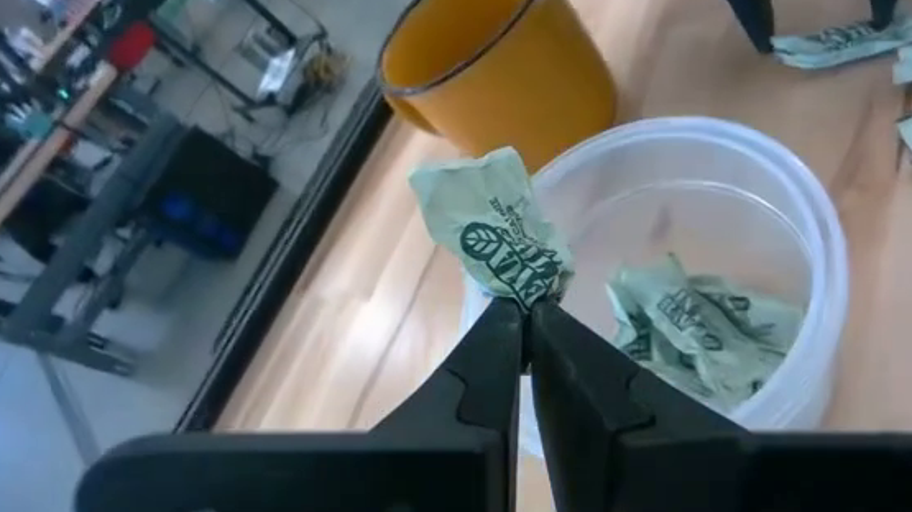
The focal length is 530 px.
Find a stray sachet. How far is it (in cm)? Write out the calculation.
Location: (483, 219)
Edge pixels: (454, 251), (538, 206)
Apparent span = √((538 - 454)² + (251 - 206)²) = 95 px
True span ≈ 2.1 cm
Distance from the camera = focal length · true span / apparent span = 530 · 2.1 / 95 = 11.7 cm
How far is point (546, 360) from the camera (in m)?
0.09
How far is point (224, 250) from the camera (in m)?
2.50
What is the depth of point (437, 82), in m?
0.25
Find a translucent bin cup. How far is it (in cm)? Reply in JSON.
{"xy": [689, 186], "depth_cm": 16.8}
